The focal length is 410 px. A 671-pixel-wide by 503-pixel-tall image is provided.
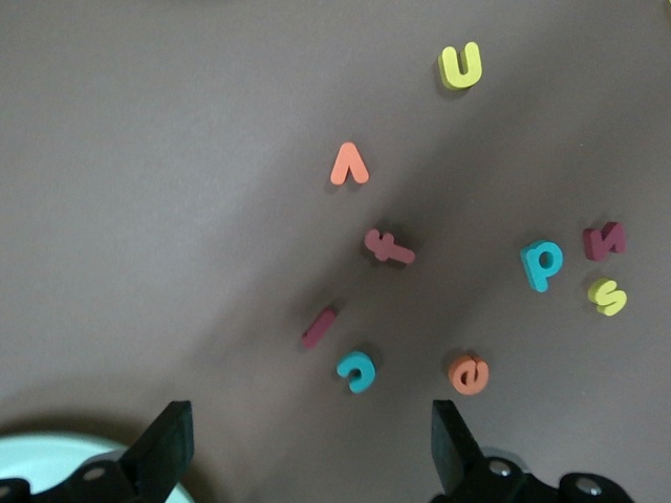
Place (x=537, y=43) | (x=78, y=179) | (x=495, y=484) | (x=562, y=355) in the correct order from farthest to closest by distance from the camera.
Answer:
(x=562, y=355), (x=537, y=43), (x=78, y=179), (x=495, y=484)

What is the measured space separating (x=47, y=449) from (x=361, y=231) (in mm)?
221

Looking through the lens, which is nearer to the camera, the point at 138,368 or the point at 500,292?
the point at 138,368

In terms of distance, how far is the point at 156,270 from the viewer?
241 millimetres

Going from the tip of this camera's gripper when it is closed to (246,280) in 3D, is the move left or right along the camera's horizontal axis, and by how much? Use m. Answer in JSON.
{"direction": "left", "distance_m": 0.046}

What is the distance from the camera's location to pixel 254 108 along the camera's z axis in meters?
0.234

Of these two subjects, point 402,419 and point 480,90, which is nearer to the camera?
point 480,90

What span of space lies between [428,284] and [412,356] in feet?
0.164

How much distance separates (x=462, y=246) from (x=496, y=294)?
0.137 feet

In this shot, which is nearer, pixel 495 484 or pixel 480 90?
pixel 495 484

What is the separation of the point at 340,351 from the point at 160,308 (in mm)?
114

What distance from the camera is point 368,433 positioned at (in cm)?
27.6

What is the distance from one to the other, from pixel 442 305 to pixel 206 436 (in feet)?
0.577

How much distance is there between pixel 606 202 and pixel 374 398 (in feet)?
0.673

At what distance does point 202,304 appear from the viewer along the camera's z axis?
0.248 metres

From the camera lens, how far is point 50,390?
0.242m

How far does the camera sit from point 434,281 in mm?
265

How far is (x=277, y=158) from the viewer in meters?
0.240

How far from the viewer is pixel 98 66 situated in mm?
221

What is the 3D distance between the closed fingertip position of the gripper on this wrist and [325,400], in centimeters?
10.9

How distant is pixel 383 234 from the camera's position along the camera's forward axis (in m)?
0.252

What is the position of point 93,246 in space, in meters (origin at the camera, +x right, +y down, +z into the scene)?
(-0.142, -0.005, 0.234)

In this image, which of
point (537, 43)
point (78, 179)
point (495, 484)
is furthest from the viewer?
point (537, 43)

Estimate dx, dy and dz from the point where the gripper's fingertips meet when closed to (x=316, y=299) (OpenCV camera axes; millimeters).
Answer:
(-4, -35, 92)

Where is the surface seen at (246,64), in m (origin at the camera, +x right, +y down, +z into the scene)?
(-0.052, -0.109, 0.230)

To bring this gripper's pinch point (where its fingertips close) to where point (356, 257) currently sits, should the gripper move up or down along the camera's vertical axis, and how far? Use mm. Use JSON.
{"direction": "up", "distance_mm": 62}

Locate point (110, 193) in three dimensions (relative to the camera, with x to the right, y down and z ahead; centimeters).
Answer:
(-13.1, -3.6, 23.1)
